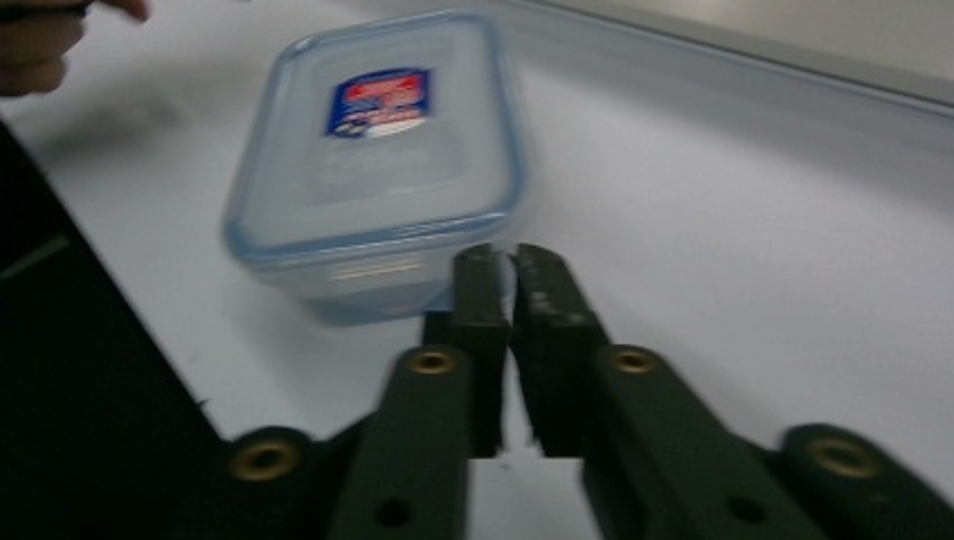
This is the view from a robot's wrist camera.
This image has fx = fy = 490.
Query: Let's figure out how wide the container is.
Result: About 9.5 cm
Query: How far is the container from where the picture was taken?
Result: About 14.6 cm
